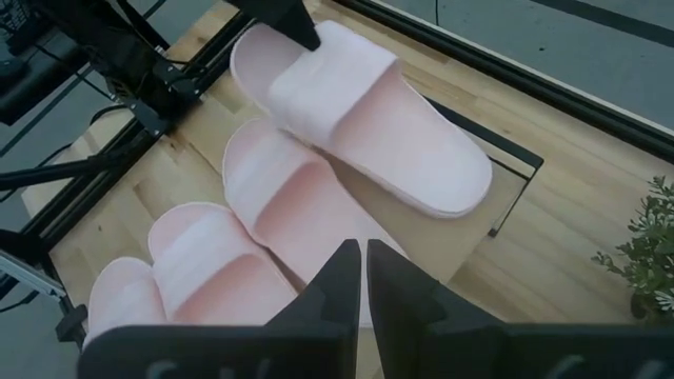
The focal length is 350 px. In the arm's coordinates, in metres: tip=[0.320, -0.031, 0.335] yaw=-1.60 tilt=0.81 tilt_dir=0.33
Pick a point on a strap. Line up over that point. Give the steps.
Strap: at (317, 91)
Where the gripper would land: (445, 309)
Offset right in the picture ≈ -0.067 m
Offset up in the picture ≈ 0.155 m
Picture right, in the arm's axes = (cos(yaw), sin(yaw)) = (cos(-1.60), sin(-1.60)) = (-0.029, -1.000)
Picture up, in the arm's axes = (-sin(yaw), cos(yaw)) = (1.000, -0.029)
Move = offset right × picture right + offset up × picture up = -0.067 × (-0.029, -1.000) + 0.155 × (1.000, -0.029) = (0.157, 0.063) m
Goal = tip + move = (0.320, -0.031) + (0.157, 0.063) = (0.477, 0.032) m
Distance to move = √(0.157² + 0.063²) = 0.169 m
Lined up to begin with (within 0.02 m)? 0.169 ≥ 0.02, so no
